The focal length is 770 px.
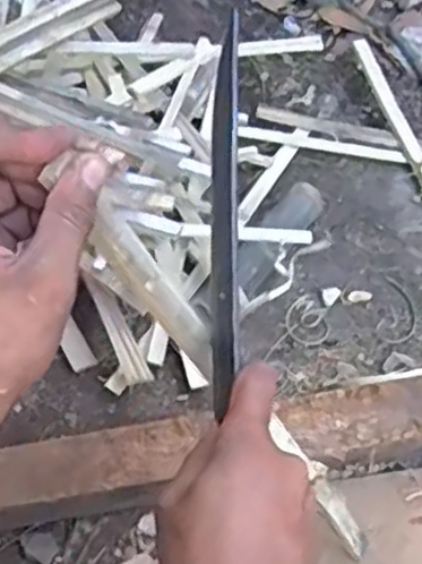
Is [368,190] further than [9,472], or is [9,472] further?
[368,190]

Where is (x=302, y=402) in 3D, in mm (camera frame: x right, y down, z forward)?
(91, 120, 757)

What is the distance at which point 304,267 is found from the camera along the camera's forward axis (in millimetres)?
944

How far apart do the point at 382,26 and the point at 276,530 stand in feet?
3.599

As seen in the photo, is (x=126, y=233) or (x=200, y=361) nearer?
(x=126, y=233)

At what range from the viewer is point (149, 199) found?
796 mm

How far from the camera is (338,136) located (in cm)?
107.6

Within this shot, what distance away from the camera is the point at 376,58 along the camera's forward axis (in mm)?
1203

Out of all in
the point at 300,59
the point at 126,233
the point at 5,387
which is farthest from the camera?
the point at 300,59

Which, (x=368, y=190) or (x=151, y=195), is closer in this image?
(x=151, y=195)

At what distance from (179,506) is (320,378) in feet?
1.633

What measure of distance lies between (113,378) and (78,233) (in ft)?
1.661

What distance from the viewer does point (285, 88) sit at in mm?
1181

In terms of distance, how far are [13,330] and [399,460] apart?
1.788 feet

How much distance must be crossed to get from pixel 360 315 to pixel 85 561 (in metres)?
0.408

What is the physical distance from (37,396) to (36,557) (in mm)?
187

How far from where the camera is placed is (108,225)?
1.167ft

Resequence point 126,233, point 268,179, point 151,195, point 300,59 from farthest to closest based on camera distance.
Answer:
point 300,59 → point 268,179 → point 151,195 → point 126,233

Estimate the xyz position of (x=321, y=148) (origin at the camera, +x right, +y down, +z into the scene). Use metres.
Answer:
(0.150, -0.178, 1.070)

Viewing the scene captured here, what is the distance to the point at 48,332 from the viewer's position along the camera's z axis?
0.308 m

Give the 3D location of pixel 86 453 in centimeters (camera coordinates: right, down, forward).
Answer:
(-12.1, 16.7, 73.2)

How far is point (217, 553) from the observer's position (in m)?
0.328

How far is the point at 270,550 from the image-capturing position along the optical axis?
0.331 m
